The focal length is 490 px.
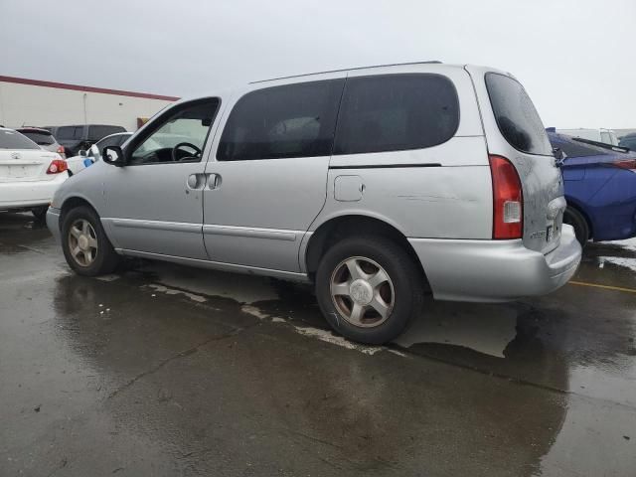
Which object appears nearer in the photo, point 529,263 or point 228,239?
point 529,263

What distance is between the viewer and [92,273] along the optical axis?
4.97 m

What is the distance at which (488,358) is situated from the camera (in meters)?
3.26

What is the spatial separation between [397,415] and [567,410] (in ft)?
3.04

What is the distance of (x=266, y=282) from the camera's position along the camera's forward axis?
4.88m

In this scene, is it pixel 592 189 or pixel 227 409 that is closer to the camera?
pixel 227 409

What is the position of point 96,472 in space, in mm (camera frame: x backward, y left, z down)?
(-2113, 954, 1010)

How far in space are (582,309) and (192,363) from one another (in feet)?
10.8

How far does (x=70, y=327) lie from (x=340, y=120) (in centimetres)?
255

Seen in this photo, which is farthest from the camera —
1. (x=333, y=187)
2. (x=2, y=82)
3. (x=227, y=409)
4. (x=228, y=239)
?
(x=2, y=82)

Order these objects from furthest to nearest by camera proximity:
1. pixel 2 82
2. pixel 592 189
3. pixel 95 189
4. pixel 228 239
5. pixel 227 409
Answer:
1. pixel 2 82
2. pixel 592 189
3. pixel 95 189
4. pixel 228 239
5. pixel 227 409

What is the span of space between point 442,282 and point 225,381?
1.46m

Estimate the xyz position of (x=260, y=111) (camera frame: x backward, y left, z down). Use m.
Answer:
(-3.80, 0.44, -0.98)

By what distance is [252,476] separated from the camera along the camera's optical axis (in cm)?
210

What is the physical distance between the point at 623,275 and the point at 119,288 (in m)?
5.29

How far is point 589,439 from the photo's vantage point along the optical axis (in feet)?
7.77

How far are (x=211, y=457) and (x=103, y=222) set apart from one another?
10.5 ft

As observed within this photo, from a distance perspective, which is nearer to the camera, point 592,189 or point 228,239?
point 228,239

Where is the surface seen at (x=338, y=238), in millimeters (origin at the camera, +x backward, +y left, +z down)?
(-3514, -146, 4)

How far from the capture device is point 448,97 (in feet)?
10.0

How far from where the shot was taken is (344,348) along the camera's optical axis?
3.37 metres

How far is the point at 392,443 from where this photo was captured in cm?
234

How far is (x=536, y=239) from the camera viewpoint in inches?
120
